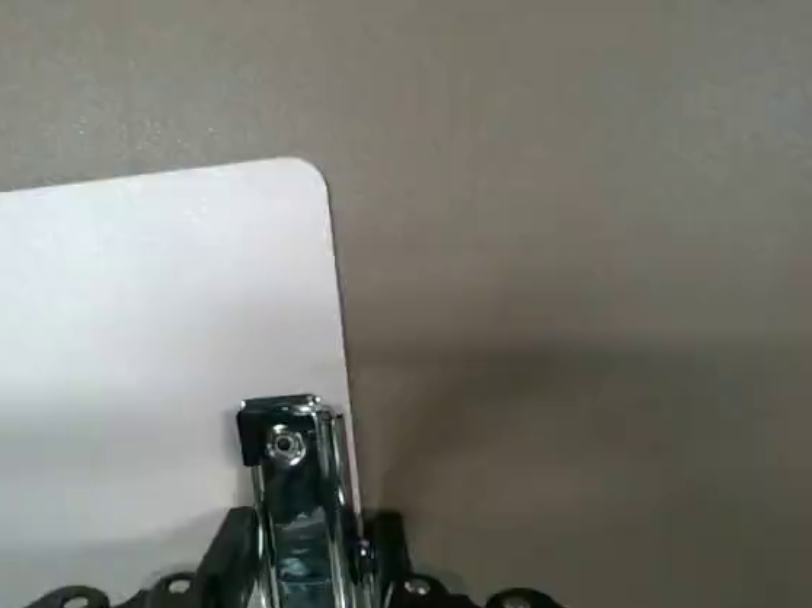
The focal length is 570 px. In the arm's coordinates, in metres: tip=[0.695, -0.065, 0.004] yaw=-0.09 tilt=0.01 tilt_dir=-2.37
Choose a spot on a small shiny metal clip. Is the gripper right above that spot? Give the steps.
Small shiny metal clip: at (315, 581)
Spot straight below the gripper: (319, 540)
Offset right in the picture: about 0.000 m
Offset up in the picture: about -0.003 m
Picture right, in the arm's axes = (cos(yaw), sin(yaw)) = (cos(-0.09), sin(-0.09)) = (0.996, -0.090)
Picture up, in the arm's axes = (-sin(yaw), cos(yaw)) = (0.090, 0.996)
Move = offset right * picture right + offset up * picture up = 0.000 * (0.996, -0.090) + (-0.003) * (0.090, 0.996) = (0.000, -0.003) m
Goal = tip + move = (0.695, -0.065) + (0.000, -0.003) = (0.695, -0.068) m
Distance to move = sqrt(0.000^2 + (-0.003)^2) = 0.003 m
Lined up (within 0.02 m)? 0.003 < 0.02, so yes
